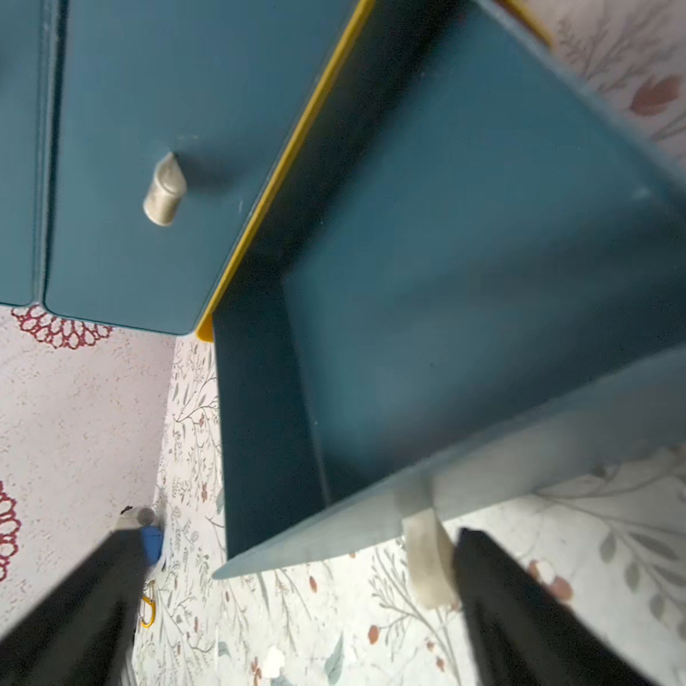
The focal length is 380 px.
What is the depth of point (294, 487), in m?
0.20
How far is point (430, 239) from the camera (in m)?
0.16
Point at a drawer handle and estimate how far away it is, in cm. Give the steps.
Location: (167, 191)
Opposite edges: (156, 223), (177, 160)
Size in the image = sqrt((177 - 156)^2 + (223 - 160)^2) = 66 px
Physical size ≈ 2.3 cm
Depth = focal length * physical size / size in the image = 380 * 2.3 / 66 = 13.2 cm
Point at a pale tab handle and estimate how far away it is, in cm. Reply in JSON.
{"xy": [430, 549], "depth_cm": 10.8}
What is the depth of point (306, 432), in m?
0.23
